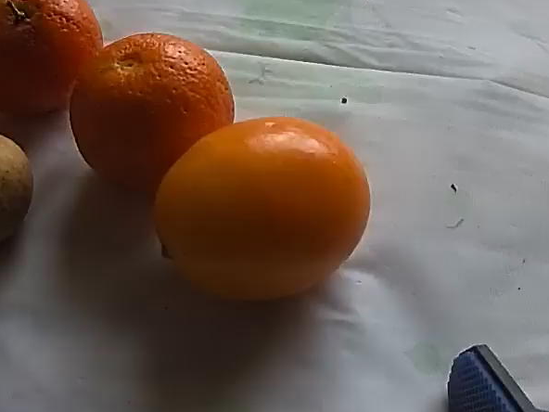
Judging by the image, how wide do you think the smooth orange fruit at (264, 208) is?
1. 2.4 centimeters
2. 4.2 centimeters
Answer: 2.
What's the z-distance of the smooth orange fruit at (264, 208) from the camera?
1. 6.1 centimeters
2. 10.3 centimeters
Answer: 2.
